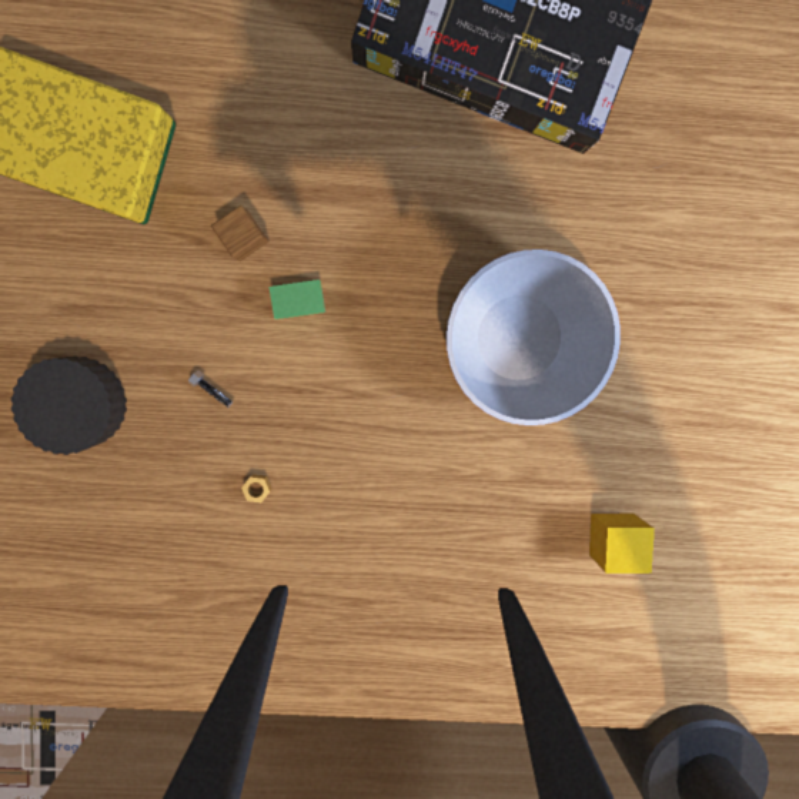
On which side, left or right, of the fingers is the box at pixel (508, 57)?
right
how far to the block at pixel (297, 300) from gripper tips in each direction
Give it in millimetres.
left 62 mm, then up 23 mm, then forward 241 mm
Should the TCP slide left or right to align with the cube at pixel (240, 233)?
left
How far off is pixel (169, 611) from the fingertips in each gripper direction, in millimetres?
left 156 mm, then down 181 mm, then forward 196 mm
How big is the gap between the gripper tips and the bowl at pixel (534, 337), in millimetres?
263 mm
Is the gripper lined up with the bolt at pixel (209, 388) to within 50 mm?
no
